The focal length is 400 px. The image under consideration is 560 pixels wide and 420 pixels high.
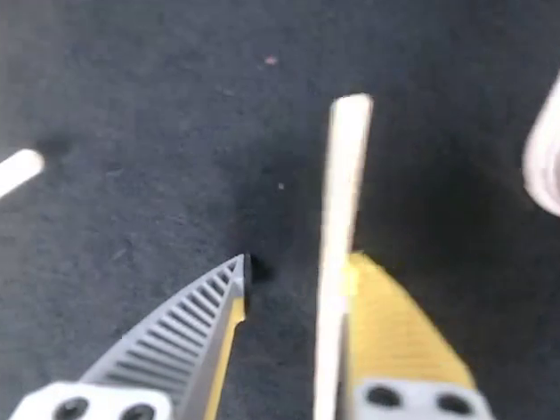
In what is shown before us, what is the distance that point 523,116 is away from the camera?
104 millimetres

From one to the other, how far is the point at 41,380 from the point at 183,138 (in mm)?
102

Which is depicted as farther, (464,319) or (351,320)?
(464,319)

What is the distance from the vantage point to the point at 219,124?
102mm

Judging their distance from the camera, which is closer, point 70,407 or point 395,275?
point 70,407

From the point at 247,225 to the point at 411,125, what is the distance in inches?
2.01

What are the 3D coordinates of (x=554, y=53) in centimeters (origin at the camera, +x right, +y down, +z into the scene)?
(6.6, -3.8, 9.8)

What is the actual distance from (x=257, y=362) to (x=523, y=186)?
96 mm

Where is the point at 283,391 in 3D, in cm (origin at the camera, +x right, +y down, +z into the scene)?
(0.1, 6.3, 14.2)

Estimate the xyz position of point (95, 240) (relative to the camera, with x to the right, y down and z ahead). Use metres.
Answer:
(-0.053, 0.009, 0.115)

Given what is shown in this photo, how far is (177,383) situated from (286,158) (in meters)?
0.059

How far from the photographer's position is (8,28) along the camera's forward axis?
0.092m

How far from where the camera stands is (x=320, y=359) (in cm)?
13.6

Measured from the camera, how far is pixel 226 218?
113 mm

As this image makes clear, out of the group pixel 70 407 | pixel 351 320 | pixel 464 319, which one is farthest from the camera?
pixel 464 319

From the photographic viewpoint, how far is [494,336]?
13.4 centimetres

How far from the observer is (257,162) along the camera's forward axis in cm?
10.7

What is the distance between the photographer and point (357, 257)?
0.119 metres

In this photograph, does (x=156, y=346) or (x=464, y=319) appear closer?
(x=156, y=346)

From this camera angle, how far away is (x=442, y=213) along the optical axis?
11.5cm

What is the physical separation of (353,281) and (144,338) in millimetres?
55

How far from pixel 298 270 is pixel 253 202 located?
0.086 feet

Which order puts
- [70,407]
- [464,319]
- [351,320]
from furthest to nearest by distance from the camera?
[464,319]
[351,320]
[70,407]
